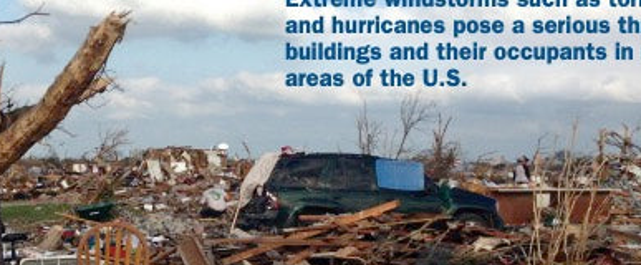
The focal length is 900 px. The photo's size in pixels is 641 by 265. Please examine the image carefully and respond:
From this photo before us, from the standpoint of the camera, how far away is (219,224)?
63.5ft

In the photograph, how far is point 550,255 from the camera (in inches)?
440

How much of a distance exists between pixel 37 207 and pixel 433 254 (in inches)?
737

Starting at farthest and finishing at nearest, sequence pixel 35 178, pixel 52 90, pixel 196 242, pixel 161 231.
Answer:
pixel 35 178 → pixel 161 231 → pixel 196 242 → pixel 52 90

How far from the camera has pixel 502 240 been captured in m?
12.6

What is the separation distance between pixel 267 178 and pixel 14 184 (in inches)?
889

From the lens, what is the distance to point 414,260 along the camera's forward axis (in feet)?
40.4

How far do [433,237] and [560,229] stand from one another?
2.15 metres

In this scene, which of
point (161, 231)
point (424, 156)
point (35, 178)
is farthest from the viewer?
point (35, 178)

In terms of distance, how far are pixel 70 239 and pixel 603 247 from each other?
372 inches

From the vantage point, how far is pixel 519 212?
1944 centimetres

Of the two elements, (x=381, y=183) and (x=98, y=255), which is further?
(x=381, y=183)

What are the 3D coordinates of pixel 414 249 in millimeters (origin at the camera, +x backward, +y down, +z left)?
(-12390, 1584, -1269)

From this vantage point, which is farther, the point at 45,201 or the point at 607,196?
the point at 45,201

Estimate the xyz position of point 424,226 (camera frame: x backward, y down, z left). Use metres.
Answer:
(-12.76, 1.31, -1.44)

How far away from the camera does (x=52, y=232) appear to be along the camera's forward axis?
52.7 feet

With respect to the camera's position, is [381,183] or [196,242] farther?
[381,183]

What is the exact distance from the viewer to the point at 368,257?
40.4 ft

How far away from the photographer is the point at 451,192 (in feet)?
50.3

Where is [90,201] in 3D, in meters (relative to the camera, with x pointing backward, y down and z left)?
(-28.06, 2.17, 7.28)

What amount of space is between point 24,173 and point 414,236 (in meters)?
30.6

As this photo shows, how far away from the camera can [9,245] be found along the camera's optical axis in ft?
56.2

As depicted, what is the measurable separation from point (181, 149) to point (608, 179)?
18200mm
